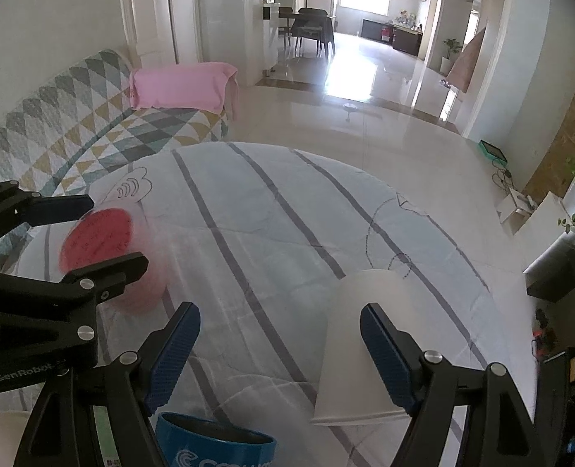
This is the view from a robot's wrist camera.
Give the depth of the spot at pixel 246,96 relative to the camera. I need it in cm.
The spot at pixel 246,96 sits about 205 centimetres away.
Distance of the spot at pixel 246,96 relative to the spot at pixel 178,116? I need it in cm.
Looks like 129 centimetres.
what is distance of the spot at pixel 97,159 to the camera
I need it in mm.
Close to 824 millimetres.
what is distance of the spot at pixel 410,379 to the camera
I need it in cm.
Roughly 6 centimetres from the viewpoint.
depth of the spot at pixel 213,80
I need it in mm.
Estimated at 977 millimetres.
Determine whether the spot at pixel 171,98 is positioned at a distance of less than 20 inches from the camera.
no
